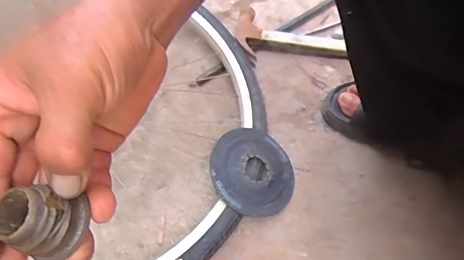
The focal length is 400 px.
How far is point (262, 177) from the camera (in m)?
0.560
